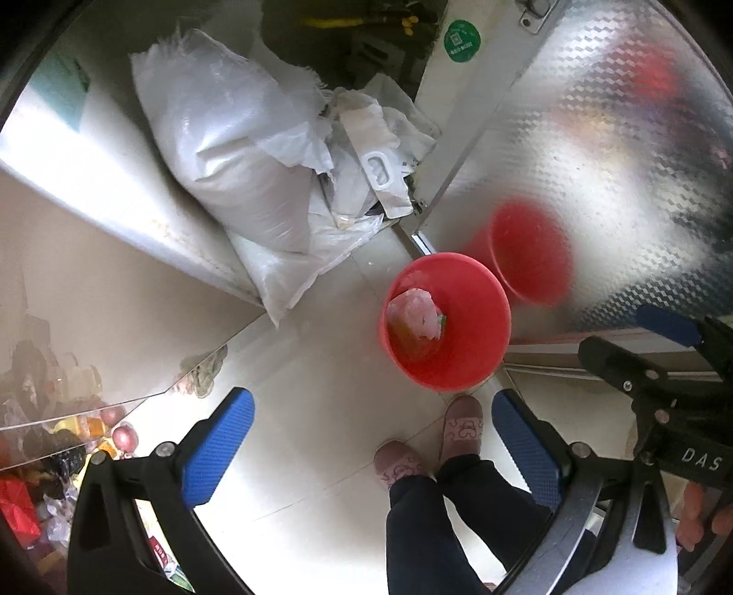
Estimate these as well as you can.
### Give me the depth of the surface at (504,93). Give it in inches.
8 in.

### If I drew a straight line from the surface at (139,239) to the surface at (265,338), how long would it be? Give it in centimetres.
48 cm.

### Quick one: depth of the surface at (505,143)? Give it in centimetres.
25 cm.

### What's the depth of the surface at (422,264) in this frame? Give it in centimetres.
45 cm.

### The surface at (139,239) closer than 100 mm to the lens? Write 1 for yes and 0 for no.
0

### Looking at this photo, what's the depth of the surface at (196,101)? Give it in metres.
0.16 m.

